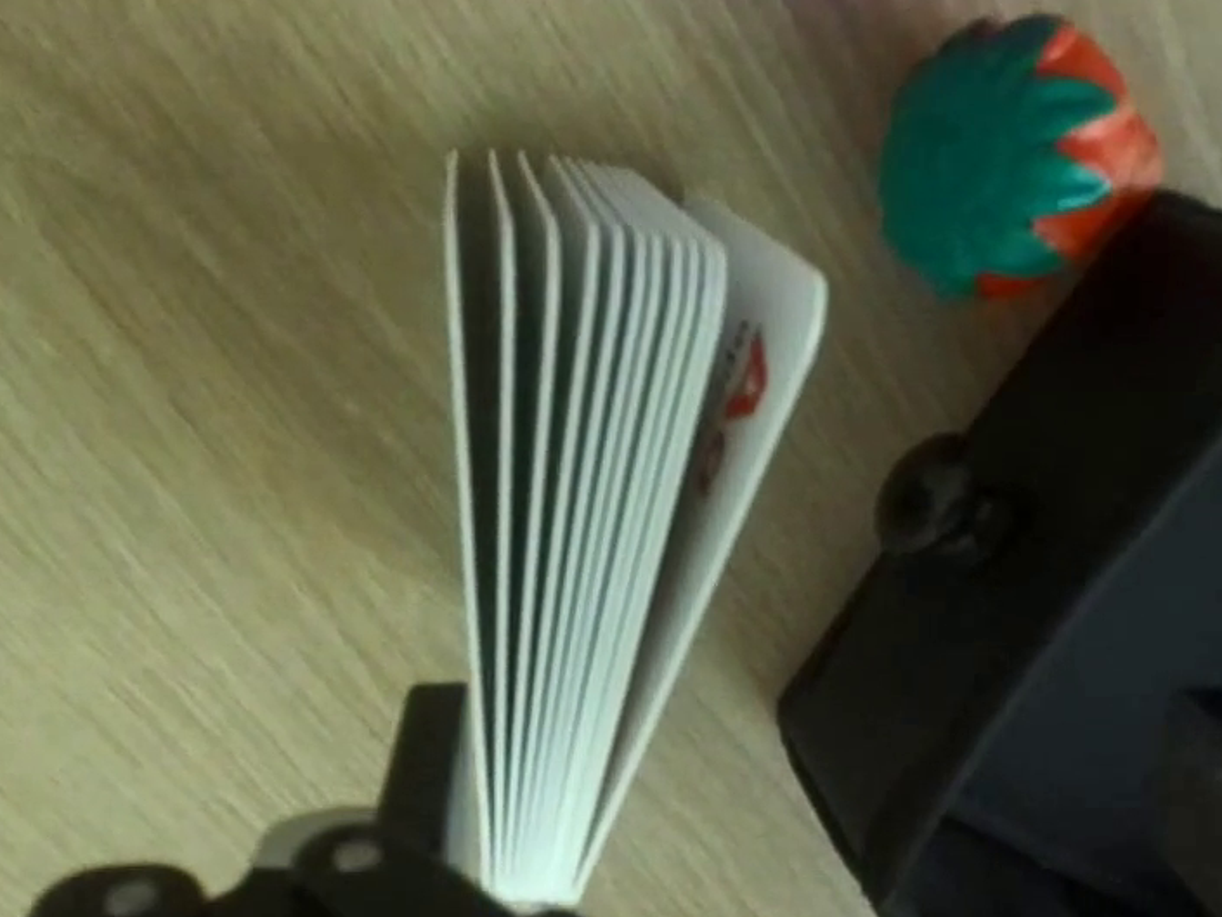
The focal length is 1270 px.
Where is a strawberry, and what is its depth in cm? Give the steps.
Position in the image: (1020, 160)
Endpoints: (941, 43), (1063, 267)
Apparent size = sqrt((1063 - 941)**2 + (267 - 43)**2) = 255 px
Actual size ~ 4.2 cm
Depth = focal length * actual size / apparent size = 1270 * 4.2 / 255 = 20.9 cm
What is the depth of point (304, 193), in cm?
23.1
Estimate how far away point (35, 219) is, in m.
0.230
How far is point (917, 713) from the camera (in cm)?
22.4
